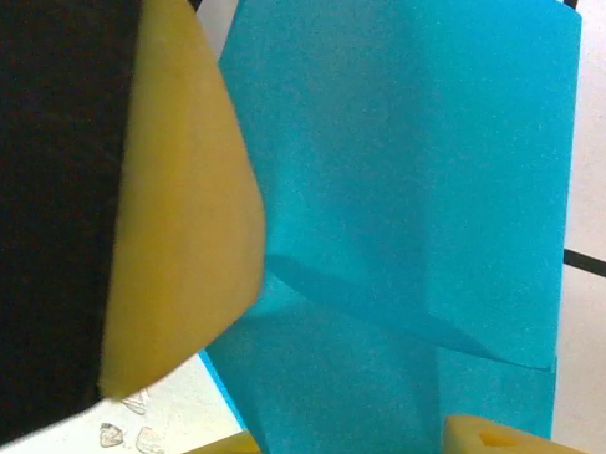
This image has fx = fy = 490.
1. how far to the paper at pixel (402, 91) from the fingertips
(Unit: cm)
Roughly 8.8 cm.
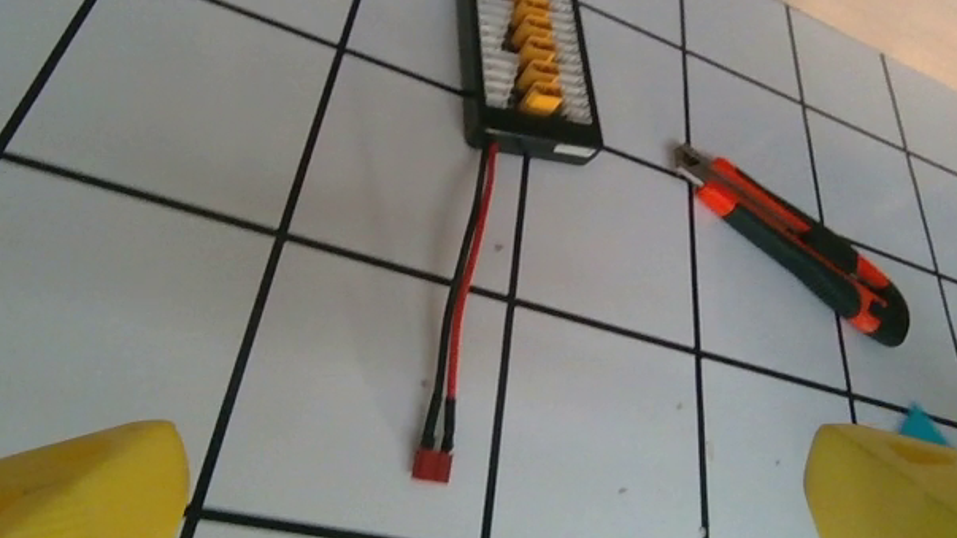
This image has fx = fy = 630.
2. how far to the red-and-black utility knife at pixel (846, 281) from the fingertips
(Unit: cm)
Roughly 31.6 cm.
